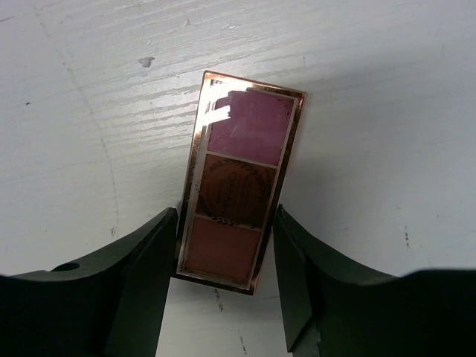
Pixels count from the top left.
the mauve palette, width
[a] 0.023 meters
[b] 0.032 meters
[c] 0.046 meters
[d] 0.065 meters
c
What's the physical length of the mauve palette?
[a] 0.105 meters
[b] 0.221 meters
[c] 0.050 meters
[d] 0.462 meters
a
Give me the range from the camera to the mauve palette.
[a] 0.134 meters
[b] 0.074 meters
a
